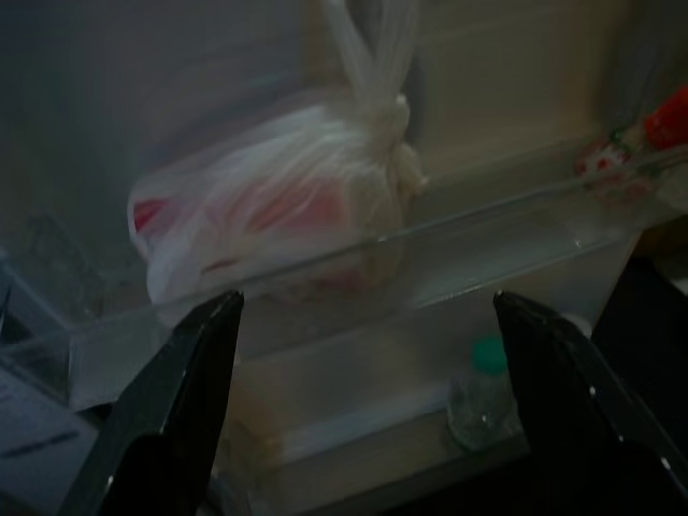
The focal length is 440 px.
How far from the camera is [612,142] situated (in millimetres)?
244

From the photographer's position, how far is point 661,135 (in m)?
0.220

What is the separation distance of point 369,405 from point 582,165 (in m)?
0.334

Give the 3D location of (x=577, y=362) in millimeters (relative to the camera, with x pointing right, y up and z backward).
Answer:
(40, -18, -75)

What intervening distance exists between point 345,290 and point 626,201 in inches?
6.94

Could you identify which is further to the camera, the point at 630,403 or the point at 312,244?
the point at 312,244

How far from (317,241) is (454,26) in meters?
0.147

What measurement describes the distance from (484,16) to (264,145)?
147 millimetres

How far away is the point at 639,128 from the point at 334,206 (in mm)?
176

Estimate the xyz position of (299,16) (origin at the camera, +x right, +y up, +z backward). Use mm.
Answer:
(-22, 113, -204)

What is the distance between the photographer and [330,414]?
0.474m

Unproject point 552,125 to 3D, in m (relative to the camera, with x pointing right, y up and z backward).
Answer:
(0.138, 0.088, -0.291)

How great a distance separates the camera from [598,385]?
0.232 ft

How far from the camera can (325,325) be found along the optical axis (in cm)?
21.2

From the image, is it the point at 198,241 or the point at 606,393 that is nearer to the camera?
the point at 606,393

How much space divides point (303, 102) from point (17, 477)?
0.418 meters

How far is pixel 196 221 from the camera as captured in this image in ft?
0.600

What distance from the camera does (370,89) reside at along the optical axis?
0.176m

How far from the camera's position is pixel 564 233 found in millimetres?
249

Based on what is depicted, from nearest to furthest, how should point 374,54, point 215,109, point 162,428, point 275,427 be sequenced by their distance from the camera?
point 162,428, point 374,54, point 215,109, point 275,427

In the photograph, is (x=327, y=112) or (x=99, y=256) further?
(x=99, y=256)

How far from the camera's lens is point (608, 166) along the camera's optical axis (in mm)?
245

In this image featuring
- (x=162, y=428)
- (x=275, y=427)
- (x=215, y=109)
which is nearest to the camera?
(x=162, y=428)
